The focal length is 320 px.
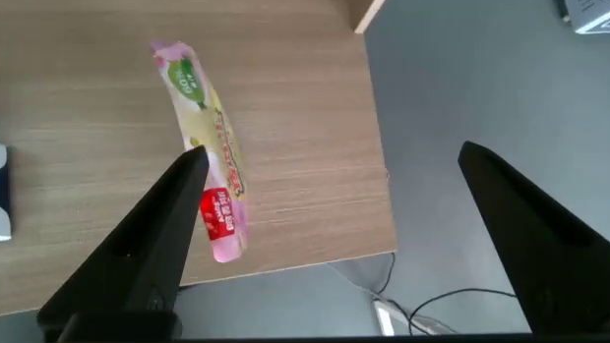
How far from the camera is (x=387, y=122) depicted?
129.4 centimetres

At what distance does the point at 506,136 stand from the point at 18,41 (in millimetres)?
1609

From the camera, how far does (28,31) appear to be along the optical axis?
0.373 metres

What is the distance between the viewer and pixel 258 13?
1.469 feet

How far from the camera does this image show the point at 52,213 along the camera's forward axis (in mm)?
374

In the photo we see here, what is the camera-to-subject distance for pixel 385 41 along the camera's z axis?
1.330m

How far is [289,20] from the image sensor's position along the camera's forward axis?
1.506 ft

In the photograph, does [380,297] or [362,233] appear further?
[380,297]

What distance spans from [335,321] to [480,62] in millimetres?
1271

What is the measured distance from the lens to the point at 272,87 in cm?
44.5

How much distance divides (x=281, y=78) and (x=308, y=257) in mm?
251

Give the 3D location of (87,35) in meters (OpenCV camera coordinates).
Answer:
(-0.266, -0.166, 0.390)

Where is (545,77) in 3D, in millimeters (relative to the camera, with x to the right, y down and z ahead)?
(1134, -446, 1491)

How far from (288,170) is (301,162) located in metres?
0.021

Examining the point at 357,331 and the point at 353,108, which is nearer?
the point at 353,108

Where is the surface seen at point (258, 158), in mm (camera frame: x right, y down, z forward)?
(-62, -17, 432)

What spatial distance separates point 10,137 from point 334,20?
1.445 feet

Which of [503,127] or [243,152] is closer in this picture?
[243,152]

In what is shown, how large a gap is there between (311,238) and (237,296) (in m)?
0.808

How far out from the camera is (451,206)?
1332mm

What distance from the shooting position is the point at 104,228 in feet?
1.260
